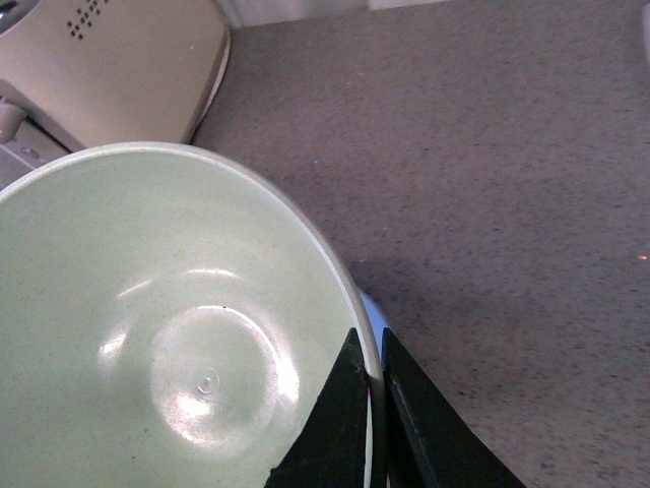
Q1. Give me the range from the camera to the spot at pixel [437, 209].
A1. Depth: 11.5 inches.

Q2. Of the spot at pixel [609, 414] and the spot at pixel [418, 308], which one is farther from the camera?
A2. Probably the spot at pixel [418, 308].

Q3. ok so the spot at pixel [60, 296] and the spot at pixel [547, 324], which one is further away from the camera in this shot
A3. Farther: the spot at pixel [547, 324]

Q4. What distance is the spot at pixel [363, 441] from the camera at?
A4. 2.6 inches, roughly.

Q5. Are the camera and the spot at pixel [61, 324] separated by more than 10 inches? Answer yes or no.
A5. no

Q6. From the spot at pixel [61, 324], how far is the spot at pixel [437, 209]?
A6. ~9.3 inches

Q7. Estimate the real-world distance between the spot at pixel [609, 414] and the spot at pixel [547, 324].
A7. That's roughly 2.1 inches.

